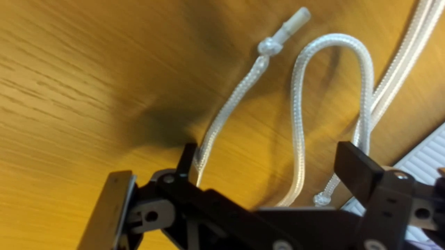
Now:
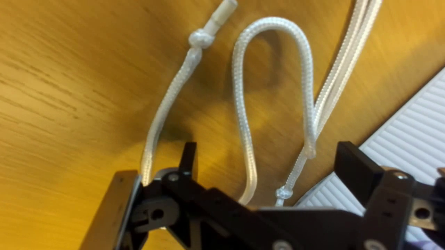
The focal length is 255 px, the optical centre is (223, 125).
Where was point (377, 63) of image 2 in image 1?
[434, 72]
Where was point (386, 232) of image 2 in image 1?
on the gripper
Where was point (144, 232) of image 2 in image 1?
on the gripper
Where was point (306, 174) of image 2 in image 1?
hidden
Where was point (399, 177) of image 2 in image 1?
on the gripper
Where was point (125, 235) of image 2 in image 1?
on the gripper
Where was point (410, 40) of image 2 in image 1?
out of view
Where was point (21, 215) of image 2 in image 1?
hidden
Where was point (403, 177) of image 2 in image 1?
on the gripper
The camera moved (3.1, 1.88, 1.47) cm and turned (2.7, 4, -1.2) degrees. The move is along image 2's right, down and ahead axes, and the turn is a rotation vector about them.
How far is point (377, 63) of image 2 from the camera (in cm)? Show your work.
In image 1: (434, 72)
Lens distortion: small
With the camera's turn undone = (434, 72) rotated by (-2.7, -4, 1.2) degrees = (405, 91)
Parallax in x = 405 − 377 = 28 px
Pixels from centre = 405 − 223 = 182 px
Depth = (focal length × move right − pixels from centre × move ahead) / parallax = (255 × 3.1 − 182 × 1.47) / 28 = (790.5 − 267.54) / 28 = 522.96 / 28 = 18.7 cm
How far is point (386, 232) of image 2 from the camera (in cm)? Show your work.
In image 1: it moves with the camera, so can't triangulate
Depth by eye ≈ 7.4 cm
